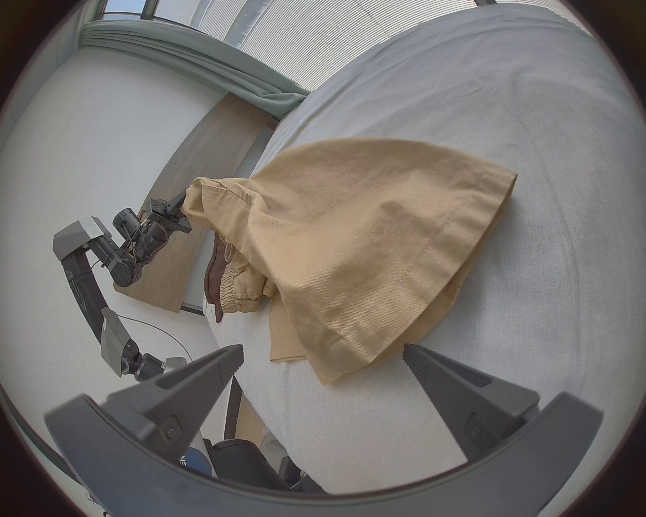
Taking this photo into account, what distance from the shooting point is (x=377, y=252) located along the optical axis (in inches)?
3.61

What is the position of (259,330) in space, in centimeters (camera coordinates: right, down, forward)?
(-10.6, 11.9, 26.9)

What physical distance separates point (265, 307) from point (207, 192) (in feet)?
0.674

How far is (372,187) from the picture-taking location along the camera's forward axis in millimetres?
141

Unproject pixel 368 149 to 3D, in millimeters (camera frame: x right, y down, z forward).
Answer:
(43, -103, 146)

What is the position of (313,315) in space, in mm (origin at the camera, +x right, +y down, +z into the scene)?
(-5, 30, 91)

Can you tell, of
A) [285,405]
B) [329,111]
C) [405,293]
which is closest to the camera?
[405,293]

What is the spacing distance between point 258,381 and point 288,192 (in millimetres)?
277

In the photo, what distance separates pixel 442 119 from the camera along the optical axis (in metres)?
0.137

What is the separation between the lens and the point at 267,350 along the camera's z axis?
0.761 ft

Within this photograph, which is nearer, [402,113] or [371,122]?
[402,113]

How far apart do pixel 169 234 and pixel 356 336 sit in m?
0.393

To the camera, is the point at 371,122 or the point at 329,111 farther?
the point at 329,111

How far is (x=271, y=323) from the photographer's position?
0.813 feet

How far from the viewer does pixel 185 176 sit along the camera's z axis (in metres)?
0.767

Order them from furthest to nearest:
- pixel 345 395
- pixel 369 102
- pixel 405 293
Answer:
pixel 369 102
pixel 345 395
pixel 405 293

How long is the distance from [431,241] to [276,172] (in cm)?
22.1

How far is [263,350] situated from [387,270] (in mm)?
237

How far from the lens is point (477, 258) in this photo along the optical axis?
0.091 meters

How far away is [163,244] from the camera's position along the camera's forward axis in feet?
0.911

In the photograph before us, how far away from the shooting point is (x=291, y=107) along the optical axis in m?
0.954

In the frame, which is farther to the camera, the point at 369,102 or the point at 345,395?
the point at 369,102

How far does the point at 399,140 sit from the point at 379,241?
0.341 ft
